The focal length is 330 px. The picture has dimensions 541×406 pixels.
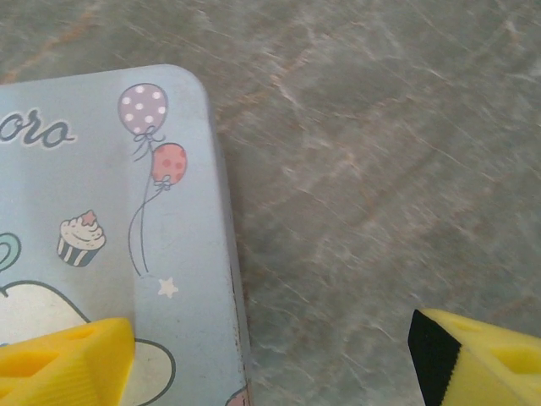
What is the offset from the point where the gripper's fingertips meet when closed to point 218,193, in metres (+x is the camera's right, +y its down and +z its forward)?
(-0.015, -0.038, 0.005)

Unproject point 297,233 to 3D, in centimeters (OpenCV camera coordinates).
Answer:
(1.7, 1.5, 17.4)

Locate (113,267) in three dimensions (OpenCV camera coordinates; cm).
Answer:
(-4.4, 1.8, 9.5)

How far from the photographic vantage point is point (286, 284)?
0.171m

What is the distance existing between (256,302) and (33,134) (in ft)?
0.391

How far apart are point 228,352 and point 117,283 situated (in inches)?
1.45

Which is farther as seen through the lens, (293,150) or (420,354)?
(293,150)

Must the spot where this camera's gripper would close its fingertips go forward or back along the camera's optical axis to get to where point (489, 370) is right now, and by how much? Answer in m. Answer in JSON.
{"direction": "back", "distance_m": 0.032}

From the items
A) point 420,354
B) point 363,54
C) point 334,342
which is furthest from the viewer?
point 363,54

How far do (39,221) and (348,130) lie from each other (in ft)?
0.483

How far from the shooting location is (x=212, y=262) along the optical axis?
0.311 ft

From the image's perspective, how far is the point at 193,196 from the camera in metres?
0.098

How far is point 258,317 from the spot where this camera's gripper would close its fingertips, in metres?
0.079

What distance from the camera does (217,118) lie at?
18.1 cm

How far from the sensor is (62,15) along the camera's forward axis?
0.617ft

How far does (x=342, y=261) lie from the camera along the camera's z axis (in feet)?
0.566

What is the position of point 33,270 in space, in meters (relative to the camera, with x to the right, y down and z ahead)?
(-0.068, 0.019, 0.095)

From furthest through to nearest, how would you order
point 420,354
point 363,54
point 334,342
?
point 363,54, point 334,342, point 420,354

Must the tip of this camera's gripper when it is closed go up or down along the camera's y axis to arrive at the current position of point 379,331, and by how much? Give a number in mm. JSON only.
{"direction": "down", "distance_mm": 31}

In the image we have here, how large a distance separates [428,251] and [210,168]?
0.131m

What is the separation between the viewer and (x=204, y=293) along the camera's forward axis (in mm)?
93

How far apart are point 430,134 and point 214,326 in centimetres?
15.6

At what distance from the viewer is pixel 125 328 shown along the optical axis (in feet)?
0.296

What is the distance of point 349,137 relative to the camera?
0.181 metres

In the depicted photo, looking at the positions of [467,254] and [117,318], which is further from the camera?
[467,254]

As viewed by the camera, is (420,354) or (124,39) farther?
(124,39)
